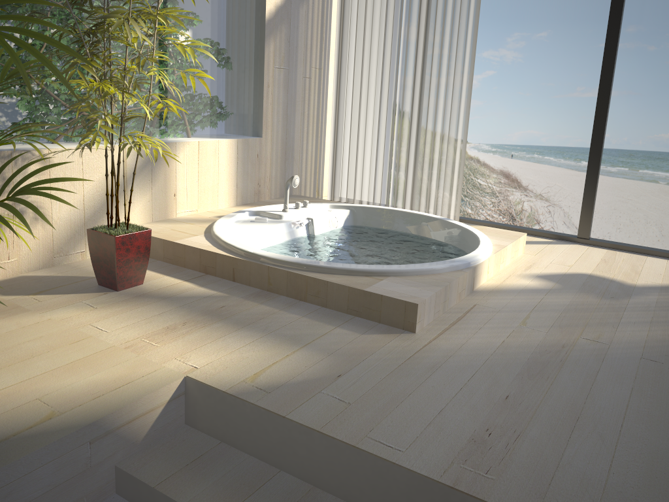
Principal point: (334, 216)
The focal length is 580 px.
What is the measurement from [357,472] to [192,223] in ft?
7.20

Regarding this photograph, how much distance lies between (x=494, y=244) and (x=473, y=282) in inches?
21.6

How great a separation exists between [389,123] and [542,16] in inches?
401

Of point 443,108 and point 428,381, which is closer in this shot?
point 428,381

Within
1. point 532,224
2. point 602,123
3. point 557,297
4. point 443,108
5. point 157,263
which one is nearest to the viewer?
point 557,297

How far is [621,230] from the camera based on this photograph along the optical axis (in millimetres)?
13208

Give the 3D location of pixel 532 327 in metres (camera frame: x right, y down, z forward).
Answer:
(0.84, 0.47, 2.44)

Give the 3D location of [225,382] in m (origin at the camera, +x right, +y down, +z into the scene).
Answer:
(-0.35, 0.53, 1.85)

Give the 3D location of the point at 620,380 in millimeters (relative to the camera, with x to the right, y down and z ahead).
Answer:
(997, 570, 2013)

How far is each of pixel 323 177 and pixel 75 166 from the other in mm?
2312

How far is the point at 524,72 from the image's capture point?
43.6 feet

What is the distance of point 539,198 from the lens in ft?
45.1

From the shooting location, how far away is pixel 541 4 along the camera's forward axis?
13.0m

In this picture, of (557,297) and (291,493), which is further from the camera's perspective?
(557,297)

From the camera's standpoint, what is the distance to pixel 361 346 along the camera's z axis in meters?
2.17

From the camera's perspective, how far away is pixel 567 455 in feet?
5.13

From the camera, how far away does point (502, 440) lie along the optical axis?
1612 millimetres

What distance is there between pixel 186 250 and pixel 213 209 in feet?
2.96

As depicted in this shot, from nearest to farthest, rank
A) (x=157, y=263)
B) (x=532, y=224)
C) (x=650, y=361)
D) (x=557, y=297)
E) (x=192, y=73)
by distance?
(x=650, y=361) → (x=557, y=297) → (x=157, y=263) → (x=192, y=73) → (x=532, y=224)

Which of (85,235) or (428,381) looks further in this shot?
(85,235)

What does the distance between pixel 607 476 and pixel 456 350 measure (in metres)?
0.76

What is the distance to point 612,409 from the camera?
181 centimetres

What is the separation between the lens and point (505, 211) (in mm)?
13976
